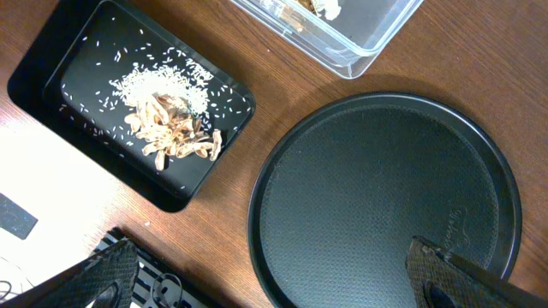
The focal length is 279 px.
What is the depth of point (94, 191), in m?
0.392
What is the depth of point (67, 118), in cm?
38.3
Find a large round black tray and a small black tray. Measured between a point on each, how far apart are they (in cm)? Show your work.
Large round black tray: at (386, 197), depth ≈ 38.5 cm
Small black tray: at (51, 95), depth ≈ 38.1 cm
Gap in the image plane ≈ 48.4 cm
Depth gap = 38.5 - 38.1 = 0.4 cm
Straight-line distance = √(gap in the image plane² + depth gap²) = √(48.4² + 0.4²) = 48.4 cm
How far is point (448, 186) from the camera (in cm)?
38.3
